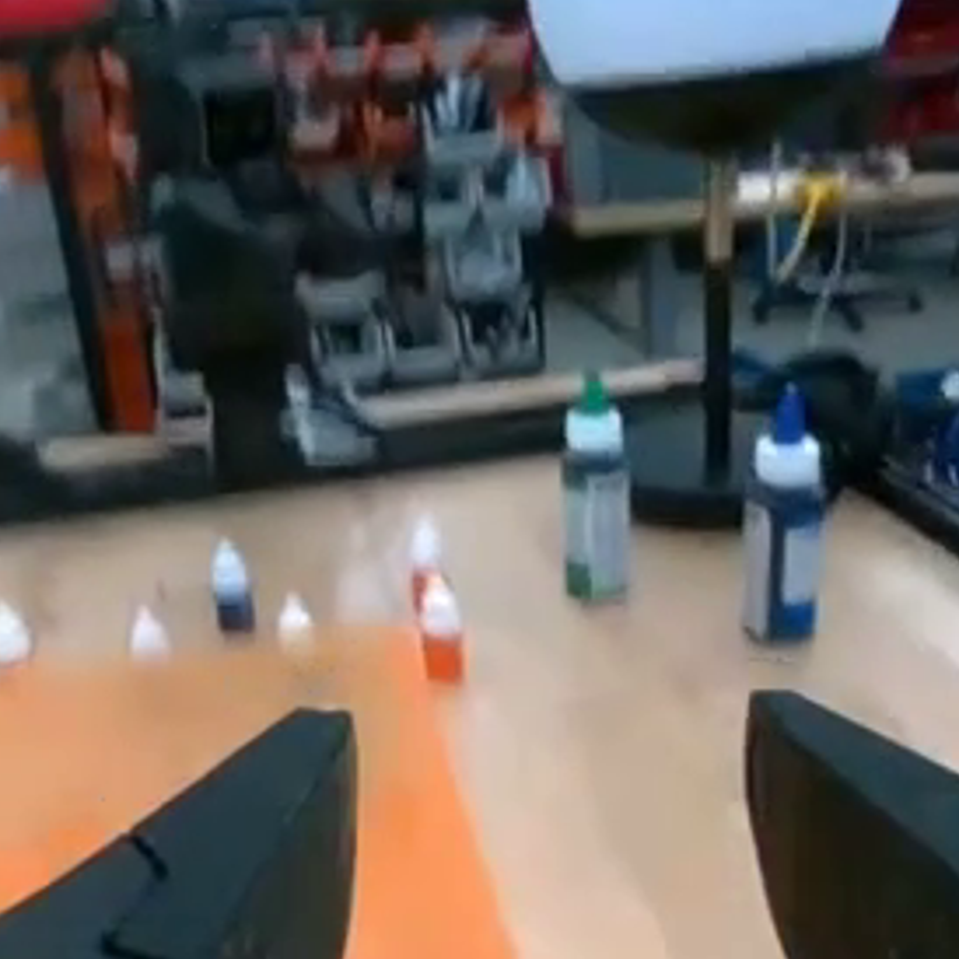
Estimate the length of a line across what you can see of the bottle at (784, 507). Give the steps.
Actual span ≈ 11.8 cm
Edge pixels: (784, 390), (784, 642)
Span in pixels = 642 − 390 = 252 px
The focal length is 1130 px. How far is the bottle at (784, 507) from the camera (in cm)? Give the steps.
Distance from the camera = focal length × actual span / span in pixels = 1130 × 11.8 / 252 = 52.9 cm
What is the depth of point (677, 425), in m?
0.758
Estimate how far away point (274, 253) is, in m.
0.553
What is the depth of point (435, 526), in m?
0.703
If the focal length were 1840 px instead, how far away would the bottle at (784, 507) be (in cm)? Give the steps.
Distance from the camera = focal length × actual span / span in pixels = 1840 × 11.8 / 252 = 86.2 cm
